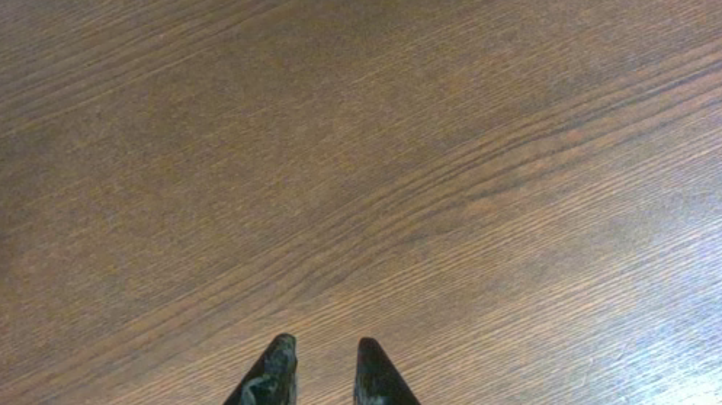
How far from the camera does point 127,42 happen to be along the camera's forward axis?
0.969ft

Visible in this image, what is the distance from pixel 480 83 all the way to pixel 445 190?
71mm

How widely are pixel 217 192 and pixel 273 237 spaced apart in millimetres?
45

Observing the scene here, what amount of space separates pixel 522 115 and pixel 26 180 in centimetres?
31.3

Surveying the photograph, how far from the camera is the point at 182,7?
29.8cm

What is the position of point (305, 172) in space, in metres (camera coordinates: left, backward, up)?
(0.034, -0.288, 0.019)

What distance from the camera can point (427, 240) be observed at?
0.28 meters

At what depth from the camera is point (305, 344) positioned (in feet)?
0.92

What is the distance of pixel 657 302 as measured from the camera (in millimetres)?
283

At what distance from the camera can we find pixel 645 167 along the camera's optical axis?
29.0 centimetres

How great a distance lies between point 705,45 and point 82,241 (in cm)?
40.3

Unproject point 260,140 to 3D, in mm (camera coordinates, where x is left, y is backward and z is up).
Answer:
(63, -290, 39)

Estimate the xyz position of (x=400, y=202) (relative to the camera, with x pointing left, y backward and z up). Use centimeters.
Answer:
(-2.3, -28.7, 0.0)

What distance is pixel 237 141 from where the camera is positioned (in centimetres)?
29.0

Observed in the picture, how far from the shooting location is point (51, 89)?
292mm

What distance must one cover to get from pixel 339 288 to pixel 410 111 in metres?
0.12

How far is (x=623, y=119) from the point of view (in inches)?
11.50

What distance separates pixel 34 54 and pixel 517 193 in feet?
1.06
